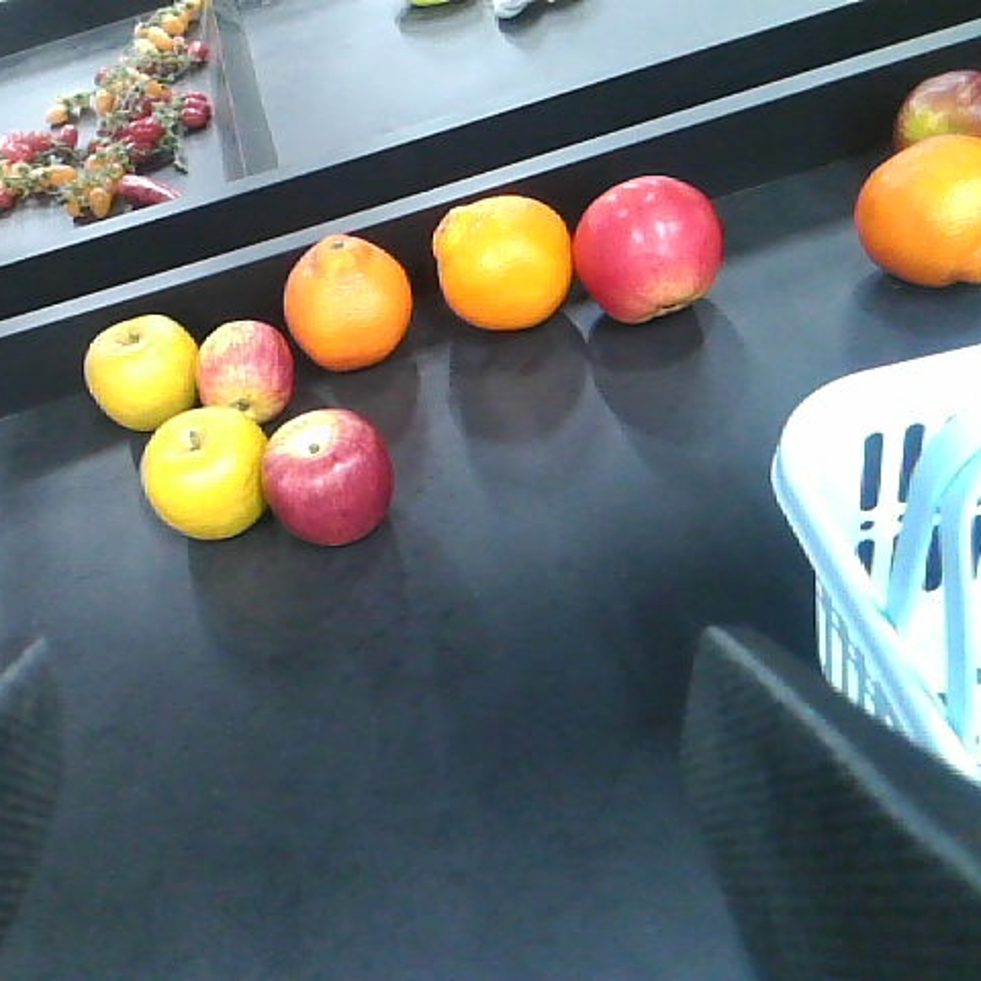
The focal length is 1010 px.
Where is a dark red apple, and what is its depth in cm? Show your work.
Pixel: (648, 240)
Edge pixels: (622, 182), (674, 311)
Span in the image = sqrt((674 - 622)^2 + (311 - 182)^2) = 139 px
Physical span: about 9.0 cm
Distance from the camera = focal length * physical span / span in the image = 1010 * 9.0 / 139 = 65.4 cm
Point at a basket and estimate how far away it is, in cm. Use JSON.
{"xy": [912, 464], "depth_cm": 44.3}
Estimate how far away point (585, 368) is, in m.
0.677
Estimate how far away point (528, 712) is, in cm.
50.2
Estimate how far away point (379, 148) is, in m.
0.817
